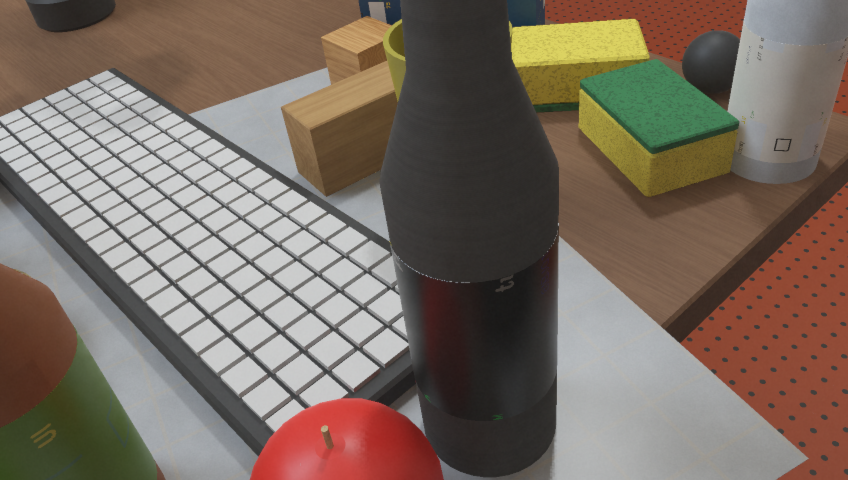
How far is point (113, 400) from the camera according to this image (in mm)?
287

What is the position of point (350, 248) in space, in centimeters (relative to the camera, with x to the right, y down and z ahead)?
(-4.1, 0.5, 41.4)

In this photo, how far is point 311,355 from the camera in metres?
0.360

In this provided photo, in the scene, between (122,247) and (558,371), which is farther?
(122,247)

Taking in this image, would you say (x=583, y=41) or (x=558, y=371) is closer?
(x=558, y=371)

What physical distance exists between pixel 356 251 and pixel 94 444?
17.6cm

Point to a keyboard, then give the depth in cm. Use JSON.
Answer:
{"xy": [211, 253], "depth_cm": 42.4}

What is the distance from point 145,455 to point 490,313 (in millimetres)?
162

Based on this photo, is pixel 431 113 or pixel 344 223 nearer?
pixel 431 113

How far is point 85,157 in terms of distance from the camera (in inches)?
20.43

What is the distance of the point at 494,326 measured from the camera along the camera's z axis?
256mm

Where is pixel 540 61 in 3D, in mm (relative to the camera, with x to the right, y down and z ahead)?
(79, -121, 506)

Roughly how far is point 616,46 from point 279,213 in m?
0.256

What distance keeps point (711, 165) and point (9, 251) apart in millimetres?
439

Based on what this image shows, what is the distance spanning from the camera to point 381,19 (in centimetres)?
58.2

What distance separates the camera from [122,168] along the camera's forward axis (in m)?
0.506

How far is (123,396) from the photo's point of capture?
37.2 cm

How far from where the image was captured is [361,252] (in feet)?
1.345
